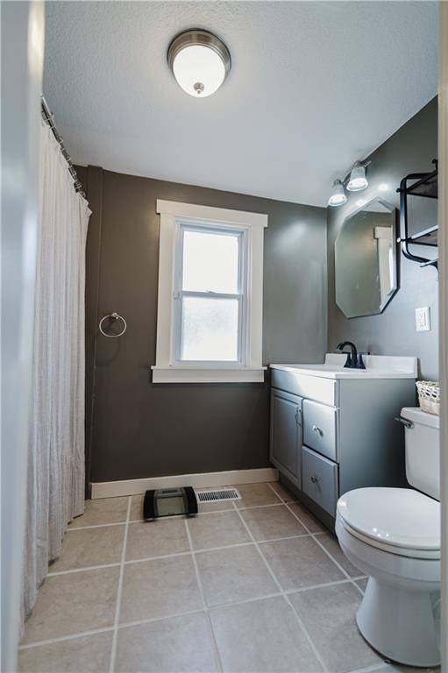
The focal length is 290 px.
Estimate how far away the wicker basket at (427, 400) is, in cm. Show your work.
Edges: (427, 380), (428, 413)
True size ≈ 15.1 cm
Size in pixels = sqrt((428 - 427)^2 + (413 - 380)^2) = 33 px
Depth = focal length * true size / size in pixels = 290 * 15.1 / 33 = 132.7 cm
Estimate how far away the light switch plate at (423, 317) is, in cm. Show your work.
Edges: (422, 307), (423, 332)
True size ≈ 13.2 cm
Size in pixels = sqrt((423 - 422)^2 + (332 - 307)^2) = 25 px
Depth = focal length * true size / size in pixels = 290 * 13.2 / 25 = 153.1 cm
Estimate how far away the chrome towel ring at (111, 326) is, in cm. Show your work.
Edges: (98, 325), (127, 325)
True size ≈ 20.6 cm
Size in pixels = 127 - 98 = 29 px
Depth = focal length * true size / size in pixels = 290 * 20.6 / 29 = 206.0 cm
